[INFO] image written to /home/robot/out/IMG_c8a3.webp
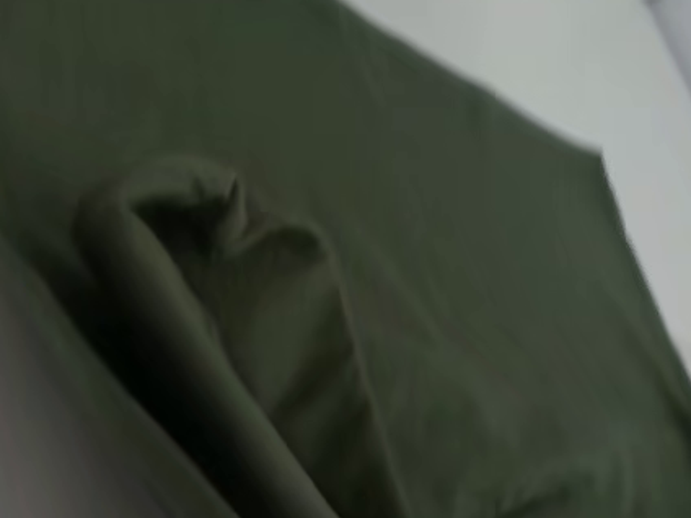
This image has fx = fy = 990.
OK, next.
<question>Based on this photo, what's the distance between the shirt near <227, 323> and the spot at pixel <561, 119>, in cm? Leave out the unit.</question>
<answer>45.5</answer>
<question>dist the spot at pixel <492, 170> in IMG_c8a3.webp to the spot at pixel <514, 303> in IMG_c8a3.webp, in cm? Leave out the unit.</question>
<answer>9.8</answer>
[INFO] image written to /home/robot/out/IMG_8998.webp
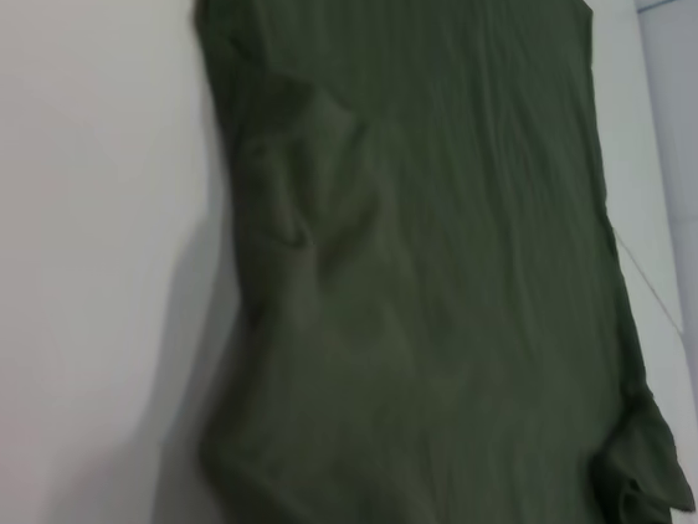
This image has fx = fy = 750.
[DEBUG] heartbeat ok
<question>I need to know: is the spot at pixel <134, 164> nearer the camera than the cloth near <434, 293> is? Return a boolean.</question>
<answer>True</answer>
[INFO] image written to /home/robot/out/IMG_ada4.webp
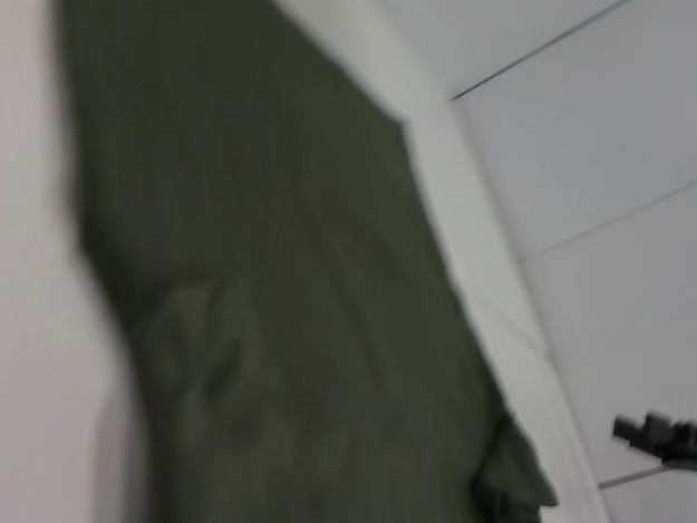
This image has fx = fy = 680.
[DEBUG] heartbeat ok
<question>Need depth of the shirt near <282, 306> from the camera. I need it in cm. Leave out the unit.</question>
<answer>41.5</answer>
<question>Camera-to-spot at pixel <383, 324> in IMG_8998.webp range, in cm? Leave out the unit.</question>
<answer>26.4</answer>
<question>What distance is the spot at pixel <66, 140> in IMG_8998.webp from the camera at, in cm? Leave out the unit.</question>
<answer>17.9</answer>
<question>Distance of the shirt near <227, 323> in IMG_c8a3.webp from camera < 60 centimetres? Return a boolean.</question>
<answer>True</answer>
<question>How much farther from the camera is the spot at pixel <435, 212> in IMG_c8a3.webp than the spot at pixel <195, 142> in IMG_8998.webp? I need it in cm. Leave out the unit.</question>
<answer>26.1</answer>
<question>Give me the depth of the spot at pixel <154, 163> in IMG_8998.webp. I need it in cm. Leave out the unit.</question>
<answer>20.2</answer>
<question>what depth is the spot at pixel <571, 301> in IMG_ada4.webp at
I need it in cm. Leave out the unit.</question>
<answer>109.9</answer>
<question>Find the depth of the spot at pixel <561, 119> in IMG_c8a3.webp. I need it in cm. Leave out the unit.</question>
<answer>71.3</answer>
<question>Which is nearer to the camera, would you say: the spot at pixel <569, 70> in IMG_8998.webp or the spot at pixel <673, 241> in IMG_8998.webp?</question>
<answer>spot at pixel <569, 70> in IMG_8998.webp</answer>
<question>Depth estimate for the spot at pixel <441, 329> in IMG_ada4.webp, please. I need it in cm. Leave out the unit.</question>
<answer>65.2</answer>
